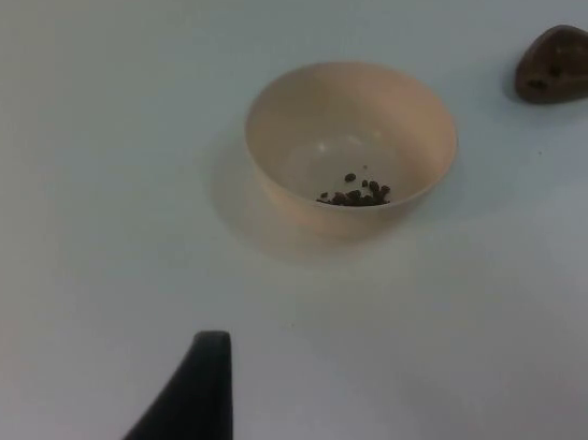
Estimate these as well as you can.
The estimated width of the bowl is 0.14 meters.
